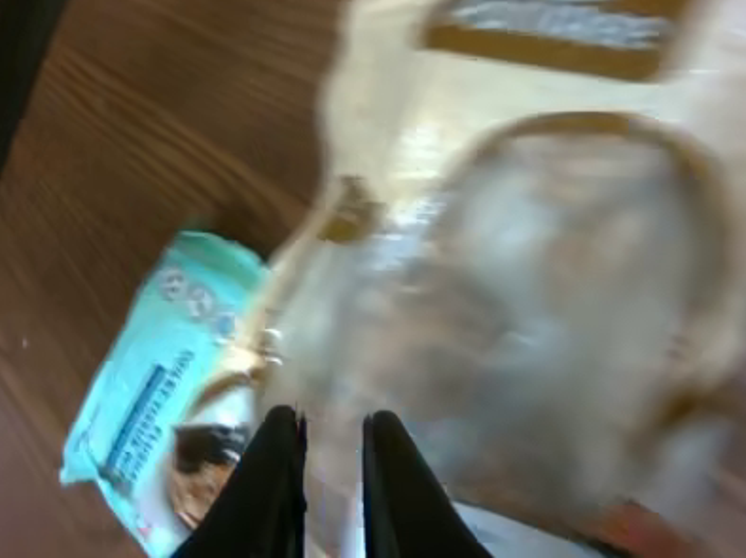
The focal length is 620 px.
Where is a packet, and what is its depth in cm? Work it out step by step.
Pixel: (135, 418)
Endpoints: (117, 515), (248, 253)
Apparent size = √((248 - 117)² + (515 - 253)²) = 293 px
True size ≈ 10.6 cm
Distance = focal length · true size / apparent size = 620 · 10.6 / 293 = 22.4 cm
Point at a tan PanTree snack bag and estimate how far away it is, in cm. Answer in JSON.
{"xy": [627, 53], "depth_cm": 13.3}
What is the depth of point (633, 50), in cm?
13.3
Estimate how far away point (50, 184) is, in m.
0.34
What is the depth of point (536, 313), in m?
0.14
